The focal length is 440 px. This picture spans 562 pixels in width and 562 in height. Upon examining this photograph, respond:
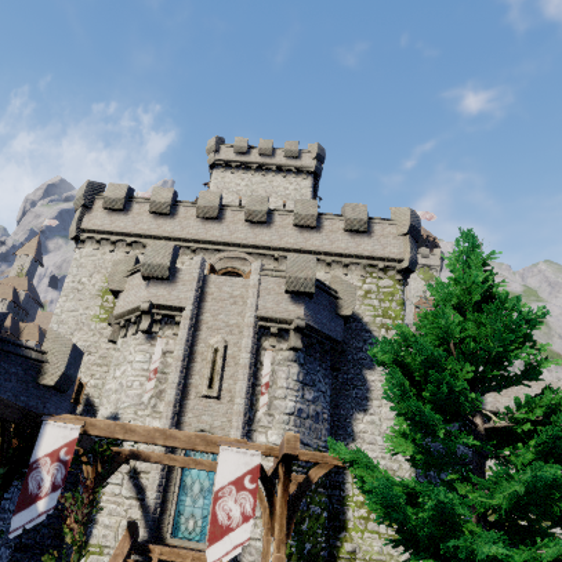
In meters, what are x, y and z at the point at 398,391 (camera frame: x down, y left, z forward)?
(1.70, -1.77, 7.21)

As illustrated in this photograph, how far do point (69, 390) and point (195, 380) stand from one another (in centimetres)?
541

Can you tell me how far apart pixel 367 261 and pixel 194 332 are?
11.4m

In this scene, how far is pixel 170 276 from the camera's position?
69.1ft

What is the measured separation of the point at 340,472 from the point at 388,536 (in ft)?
10.1

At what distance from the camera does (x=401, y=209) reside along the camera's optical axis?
27783 millimetres

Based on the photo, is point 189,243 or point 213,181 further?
point 213,181

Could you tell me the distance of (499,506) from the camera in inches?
256

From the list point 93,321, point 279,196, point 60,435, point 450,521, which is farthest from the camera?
point 279,196

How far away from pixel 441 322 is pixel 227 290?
47.0 feet

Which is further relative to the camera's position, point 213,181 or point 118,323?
point 213,181

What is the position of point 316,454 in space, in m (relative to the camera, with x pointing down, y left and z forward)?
(3.53, -0.67, 9.34)

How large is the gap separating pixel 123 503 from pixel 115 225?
51.7ft

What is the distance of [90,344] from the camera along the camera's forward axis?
913 inches

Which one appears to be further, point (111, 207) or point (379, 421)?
point (111, 207)

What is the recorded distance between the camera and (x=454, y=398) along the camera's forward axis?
297 inches

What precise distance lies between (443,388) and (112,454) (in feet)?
41.5

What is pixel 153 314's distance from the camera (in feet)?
66.7

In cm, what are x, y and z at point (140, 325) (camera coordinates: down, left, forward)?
(206, 664, 2012)

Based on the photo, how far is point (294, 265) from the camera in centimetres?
2108

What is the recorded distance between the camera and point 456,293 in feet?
27.8

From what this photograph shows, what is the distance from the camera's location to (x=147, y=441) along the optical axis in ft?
30.0

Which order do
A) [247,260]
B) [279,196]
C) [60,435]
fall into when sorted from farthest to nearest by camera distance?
[279,196] → [247,260] → [60,435]
